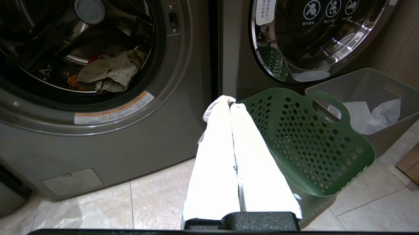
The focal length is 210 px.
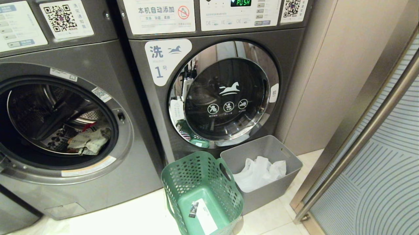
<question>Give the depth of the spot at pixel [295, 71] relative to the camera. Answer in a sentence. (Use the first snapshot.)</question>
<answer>The distance between the camera and the spot at pixel [295, 71] comes out to 70.0 centimeters.</answer>
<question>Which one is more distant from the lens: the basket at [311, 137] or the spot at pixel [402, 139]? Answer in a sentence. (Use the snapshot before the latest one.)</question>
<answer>Measured from the camera, the farther of the basket at [311, 137] and the spot at pixel [402, 139] is the spot at pixel [402, 139].</answer>
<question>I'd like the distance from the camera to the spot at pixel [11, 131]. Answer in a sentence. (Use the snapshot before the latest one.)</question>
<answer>The spot at pixel [11, 131] is at a depth of 53.5 centimeters.</answer>
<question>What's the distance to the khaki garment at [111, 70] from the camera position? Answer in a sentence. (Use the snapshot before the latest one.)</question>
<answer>The depth at the khaki garment at [111, 70] is 63.4 centimeters.</answer>
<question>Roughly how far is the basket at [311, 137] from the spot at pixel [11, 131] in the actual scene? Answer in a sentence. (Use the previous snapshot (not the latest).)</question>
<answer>A straight line from the basket at [311, 137] to the spot at pixel [11, 131] would be 85.8 centimeters long.</answer>
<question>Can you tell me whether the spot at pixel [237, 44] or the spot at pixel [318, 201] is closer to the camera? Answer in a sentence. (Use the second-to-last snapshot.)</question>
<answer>For the spot at pixel [237, 44] versus the spot at pixel [318, 201], closer to the camera is the spot at pixel [318, 201].</answer>
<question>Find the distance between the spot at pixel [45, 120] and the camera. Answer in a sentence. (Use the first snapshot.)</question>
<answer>Measured from the camera, the spot at pixel [45, 120] is 56.0 centimeters away.</answer>
